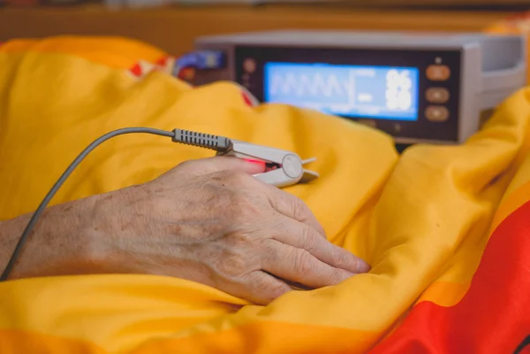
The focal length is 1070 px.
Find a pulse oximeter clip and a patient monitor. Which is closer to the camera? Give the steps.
Pulse oximeter clip: at (268, 156), depth: about 63.7 cm
Patient monitor: at (378, 75), depth: about 78.6 cm
Comparison: 63.7 < 78.6
Closer: pulse oximeter clip
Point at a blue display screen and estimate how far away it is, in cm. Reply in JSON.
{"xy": [344, 88], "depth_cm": 80.3}
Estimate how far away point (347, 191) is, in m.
0.640
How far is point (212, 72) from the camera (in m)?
0.874
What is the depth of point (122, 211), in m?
0.570
